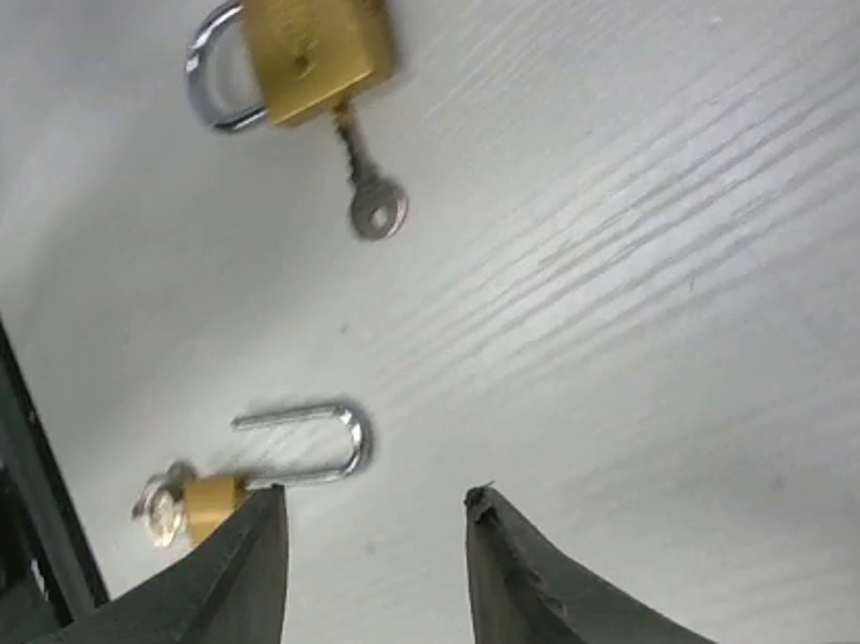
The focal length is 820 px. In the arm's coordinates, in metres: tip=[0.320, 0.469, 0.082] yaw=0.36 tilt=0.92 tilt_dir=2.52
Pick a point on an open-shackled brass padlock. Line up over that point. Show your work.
Open-shackled brass padlock: pixel (310, 9)
Going straight down, the gripper lands at: (555, 436)
Gap right in the picture ≈ -0.067 m
Gap up in the picture ≈ 0.112 m
Picture right, in the arm's axes = (cos(yaw), sin(yaw)) = (cos(0.36), sin(0.36)) = (0.936, 0.352)
Picture up, in the arm's axes = (-sin(yaw), cos(yaw)) = (-0.352, 0.936)
Move = gap right * picture right + gap up * picture up = -0.067 * (0.936, 0.352) + 0.112 * (-0.352, 0.936) = (-0.102, 0.081) m
Target = tip + move = (0.320, 0.469) + (-0.102, 0.081) = (0.218, 0.550) m
Distance to move = sqrt((-0.102)^2 + 0.081^2) = 0.130 m
Lined up before moving (within 0.02 m)? 0.130 >= 0.02, so no
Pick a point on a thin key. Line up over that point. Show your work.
Thin key: pixel (379, 203)
Going straight down, the gripper lands at: (555, 436)
Gap right in the picture ≈ -0.055 m
Gap up in the picture ≈ 0.061 m
Picture right, in the arm's axes = (cos(yaw), sin(yaw)) = (cos(0.36), sin(0.36)) = (0.936, 0.352)
Picture up, in the arm's axes = (-sin(yaw), cos(yaw)) = (-0.352, 0.936)
Move = gap right * picture right + gap up * picture up = -0.055 * (0.936, 0.352) + 0.061 * (-0.352, 0.936) = (-0.073, 0.038) m
Target = tip + move = (0.320, 0.469) + (-0.073, 0.038) = (0.247, 0.507) m
Distance to move = sqrt((-0.073)^2 + 0.038^2) = 0.082 m
Lined up before moving (within 0.02 m)? 0.082 >= 0.02, so no
